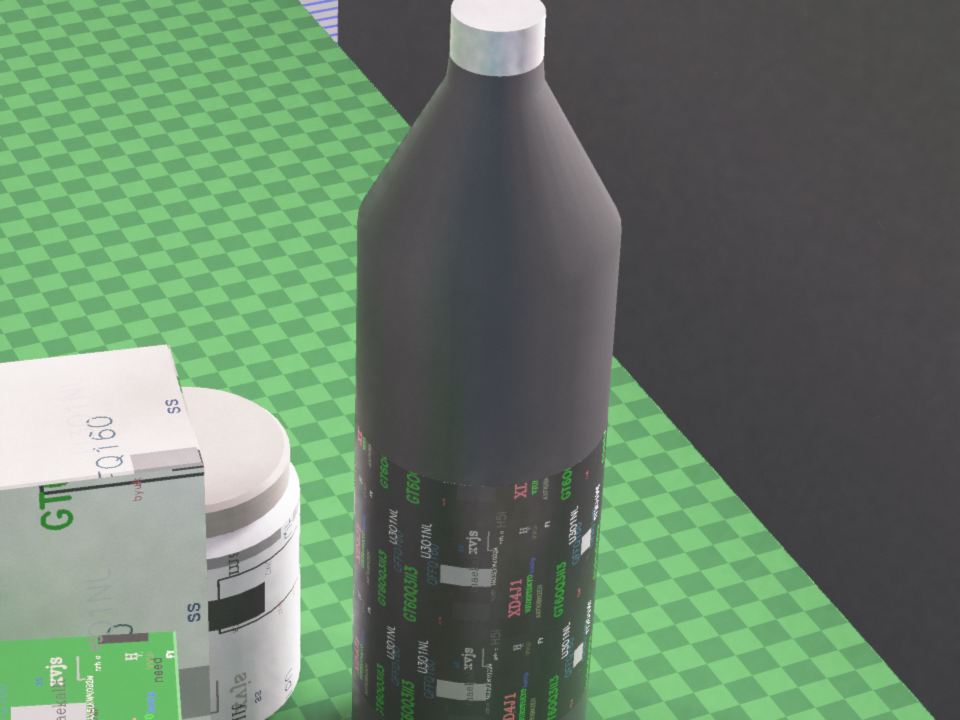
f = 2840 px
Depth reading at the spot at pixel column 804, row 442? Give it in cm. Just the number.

150.1

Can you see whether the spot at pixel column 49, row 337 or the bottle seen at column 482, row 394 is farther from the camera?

spot at pixel column 49, row 337

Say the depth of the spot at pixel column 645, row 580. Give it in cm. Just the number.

116.2

